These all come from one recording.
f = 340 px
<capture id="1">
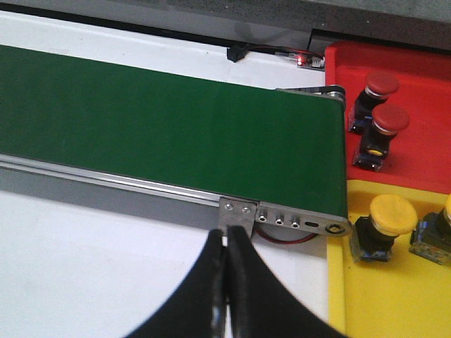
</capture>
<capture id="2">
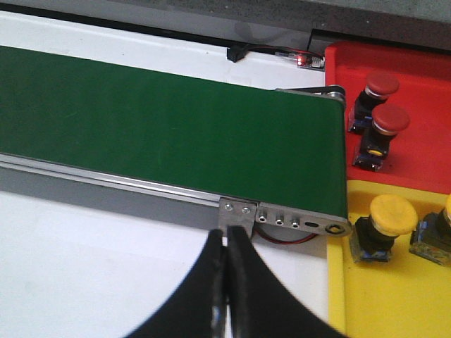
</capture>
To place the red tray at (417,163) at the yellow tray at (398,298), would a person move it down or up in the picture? down
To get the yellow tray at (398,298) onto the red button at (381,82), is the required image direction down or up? up
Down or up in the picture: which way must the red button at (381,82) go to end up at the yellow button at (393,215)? down
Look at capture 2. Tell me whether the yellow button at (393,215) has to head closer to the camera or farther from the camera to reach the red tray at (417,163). farther
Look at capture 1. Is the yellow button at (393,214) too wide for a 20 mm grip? yes
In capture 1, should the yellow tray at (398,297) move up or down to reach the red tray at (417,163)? up
